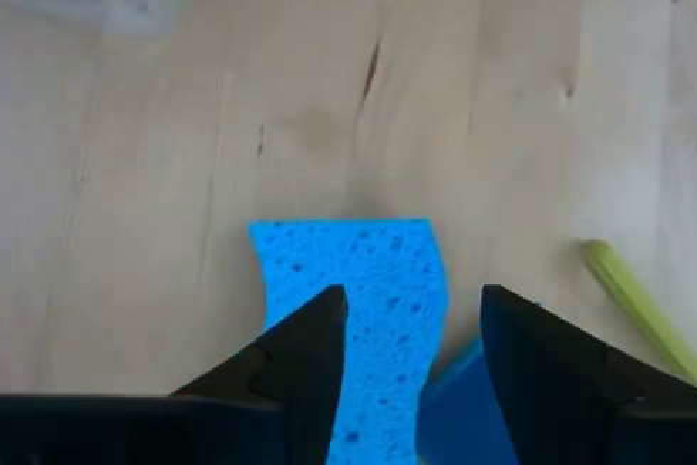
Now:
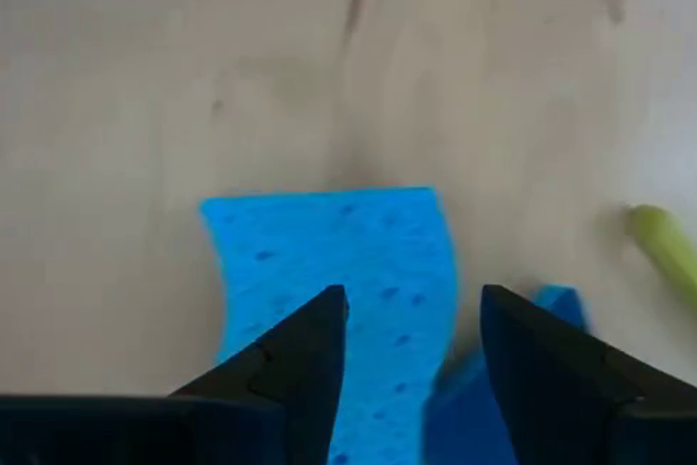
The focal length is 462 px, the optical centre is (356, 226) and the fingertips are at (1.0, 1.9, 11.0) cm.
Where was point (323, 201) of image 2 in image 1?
[343, 226]
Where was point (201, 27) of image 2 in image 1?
[249, 86]
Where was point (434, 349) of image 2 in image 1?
[428, 347]
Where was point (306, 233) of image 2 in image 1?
[331, 251]
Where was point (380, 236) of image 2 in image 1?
[388, 256]
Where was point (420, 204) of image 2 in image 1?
[419, 232]
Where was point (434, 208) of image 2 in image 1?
[430, 235]
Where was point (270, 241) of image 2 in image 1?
[299, 257]
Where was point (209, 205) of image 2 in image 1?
[250, 227]
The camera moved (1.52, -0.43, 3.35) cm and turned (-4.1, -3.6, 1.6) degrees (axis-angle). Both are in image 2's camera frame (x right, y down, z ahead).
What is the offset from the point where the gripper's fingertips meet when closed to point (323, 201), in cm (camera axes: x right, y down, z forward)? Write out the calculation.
In image 1: (343, 226)
Lens distortion: small
With the camera's turn undone = (343, 226) rotated by (4.1, 3.6, -1.6) degrees = (372, 193)
Parallax in x = 372 - 323 = 49 px
Pixels from centre = 372 - 356 = 16 px
Depth = (focal length * move right - pixels from centre * move ahead) / parallax = (462 * 1.52 - 16 * 3.35) / 49 = (702.24 - 53.6) / 49 = 648.64 / 49 = 13.2 cm
Right of the camera = (x - centre x) * depth / focal length = (323 - 356) * 13.2 / 462 = -0.9 cm
Down from the camera = (y - centre y) * depth / focal length = (201 - 226) * 13.2 / 462 = -0.7 cm
From the fingertips = (right, down, depth) - fingertips = (-0.9, -0.7, 13.2) - (1.0, 1.9, 11.0) = (-1.9, -2.6, 2.2) cm
If I closed now, would that point be between the fingertips? no
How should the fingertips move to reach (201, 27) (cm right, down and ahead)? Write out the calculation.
In image 1: (249, 86)
Lens distortion: small
With the camera's turn undone = (249, 86) rotated by (4.1, 3.6, -1.6) degrees = (273, 54)
Parallax in x = 273 - 201 = 72 px
Pixels from centre = 273 - 356 = -83 px
Depth = (focal length * move right - pixels from centre * move ahead) / parallax = (462 * 1.52 - (-83) * 3.35) / 72 = (702.24 - (-278.05)) / 72 = 980.29 / 72 = 13.6 cm
Right of the camera = (x - centre x) * depth / focal length = (201 - 356) * 13.6 / 462 = -4.6 cm
Down from the camera = (y - centre y) * depth / focal length = (27 - 226) * 13.6 / 462 = -5.9 cm
From the fingertips = (right, down, depth) - fingertips = (-4.6, -5.9, 13.6) - (1.0, 1.9, 11.0) = (-5.6, -7.8, 2.6) cm
If I closed now, would that point be between the fingertips? no
